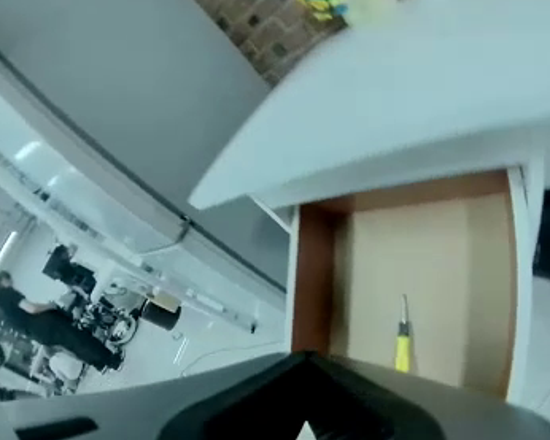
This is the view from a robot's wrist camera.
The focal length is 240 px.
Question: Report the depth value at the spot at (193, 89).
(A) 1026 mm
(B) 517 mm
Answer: B

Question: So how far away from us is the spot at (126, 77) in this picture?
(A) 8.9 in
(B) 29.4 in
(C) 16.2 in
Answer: C

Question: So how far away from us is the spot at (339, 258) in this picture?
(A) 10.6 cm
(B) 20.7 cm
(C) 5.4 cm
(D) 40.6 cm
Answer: D

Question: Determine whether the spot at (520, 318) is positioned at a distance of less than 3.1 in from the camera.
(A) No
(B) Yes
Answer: A

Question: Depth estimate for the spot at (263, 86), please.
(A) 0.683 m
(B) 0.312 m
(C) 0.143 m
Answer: A

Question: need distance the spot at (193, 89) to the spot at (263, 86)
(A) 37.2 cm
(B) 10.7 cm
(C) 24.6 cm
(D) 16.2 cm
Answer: C

